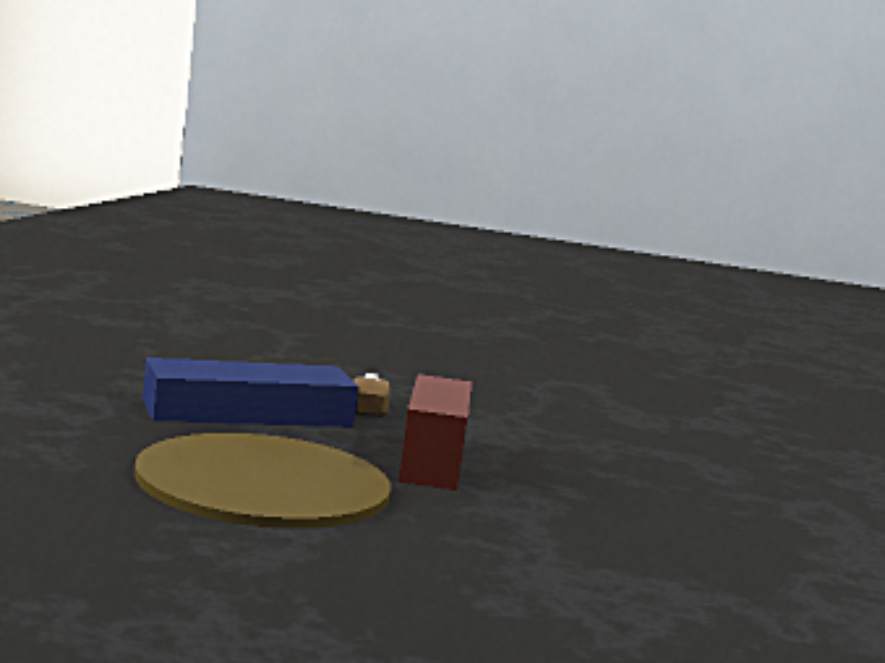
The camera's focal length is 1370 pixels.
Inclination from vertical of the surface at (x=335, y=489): 90°
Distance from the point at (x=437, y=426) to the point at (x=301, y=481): 6 centimeters
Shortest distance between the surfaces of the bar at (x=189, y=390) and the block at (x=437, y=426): 3 centimeters
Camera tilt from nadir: 78°
